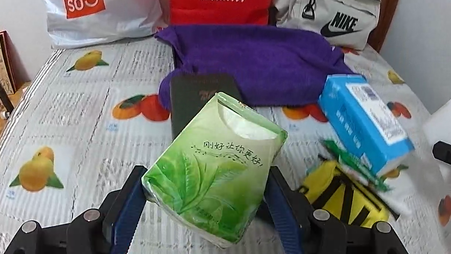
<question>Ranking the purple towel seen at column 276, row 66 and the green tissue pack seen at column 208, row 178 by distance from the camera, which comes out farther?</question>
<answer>The purple towel</answer>
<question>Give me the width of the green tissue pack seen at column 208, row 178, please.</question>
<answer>5.0 cm</answer>
